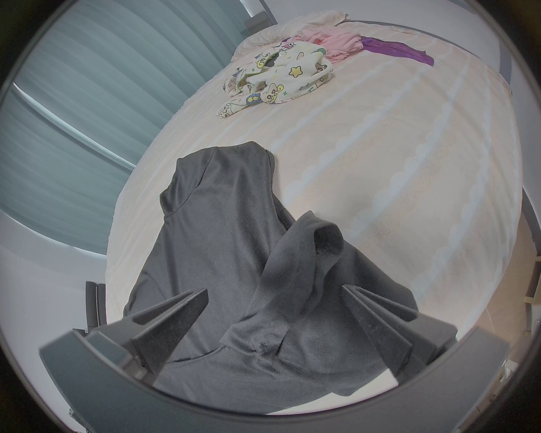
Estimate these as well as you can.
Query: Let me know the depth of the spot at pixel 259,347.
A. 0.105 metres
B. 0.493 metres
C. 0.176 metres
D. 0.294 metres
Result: A.
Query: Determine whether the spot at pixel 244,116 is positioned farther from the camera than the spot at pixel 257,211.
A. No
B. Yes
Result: B.
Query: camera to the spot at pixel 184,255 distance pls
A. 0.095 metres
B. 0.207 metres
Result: B.
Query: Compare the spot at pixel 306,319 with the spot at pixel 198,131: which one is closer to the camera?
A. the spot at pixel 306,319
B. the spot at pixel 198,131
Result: A.
